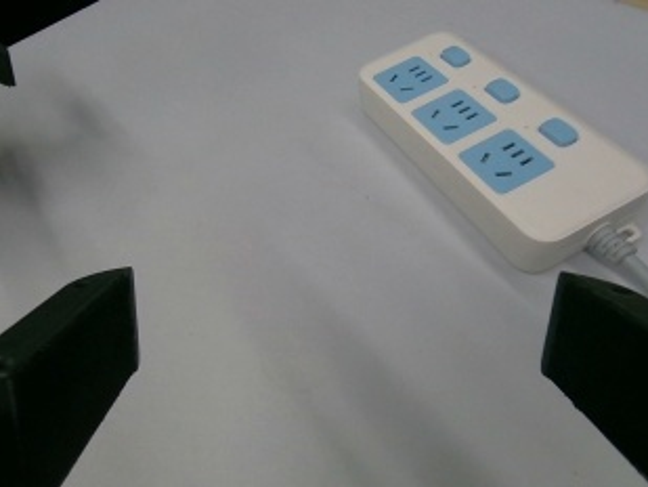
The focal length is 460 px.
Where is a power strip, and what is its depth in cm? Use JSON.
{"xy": [502, 154], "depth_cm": 23.1}
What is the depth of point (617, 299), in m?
0.079
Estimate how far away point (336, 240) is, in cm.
25.8
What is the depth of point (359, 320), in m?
0.229
